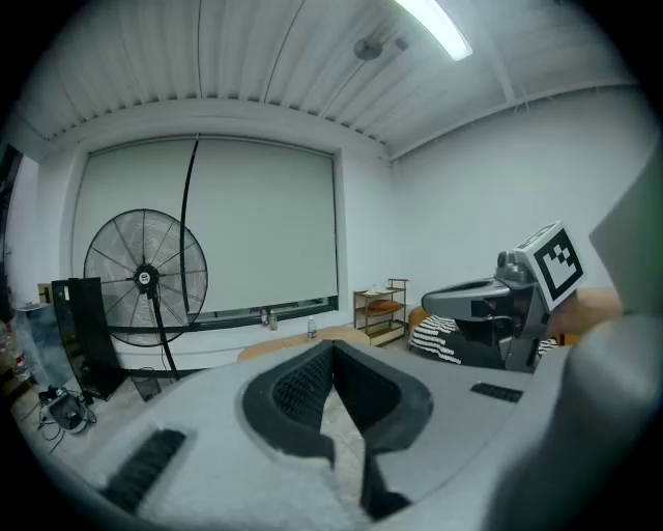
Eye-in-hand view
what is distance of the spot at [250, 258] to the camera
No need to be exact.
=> approx. 156 centimetres
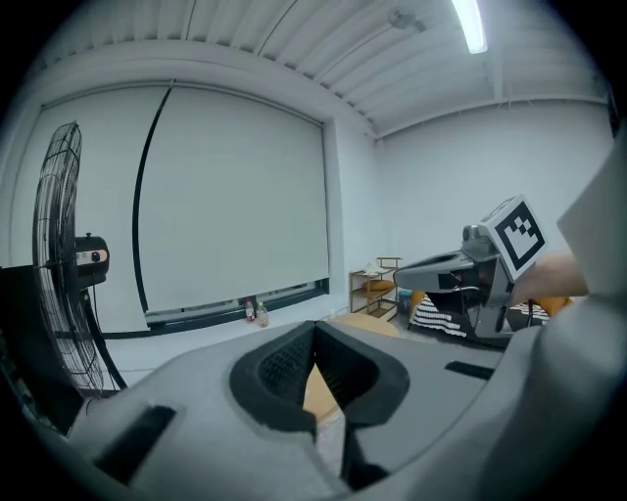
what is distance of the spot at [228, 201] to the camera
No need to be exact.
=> approx. 106 centimetres
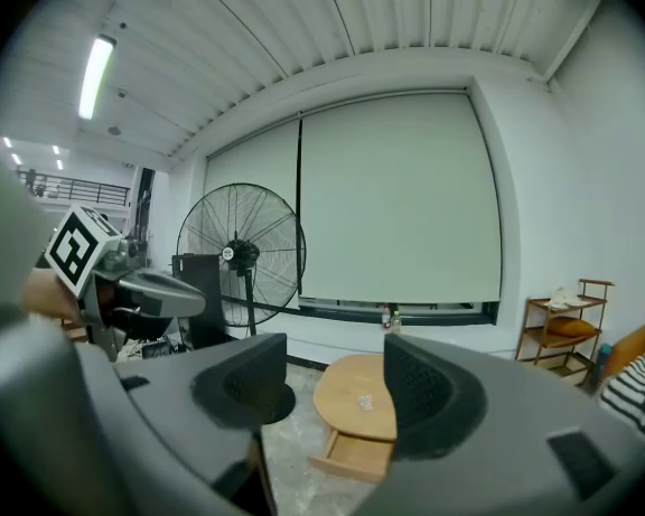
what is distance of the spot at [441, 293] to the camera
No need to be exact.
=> approx. 116 centimetres
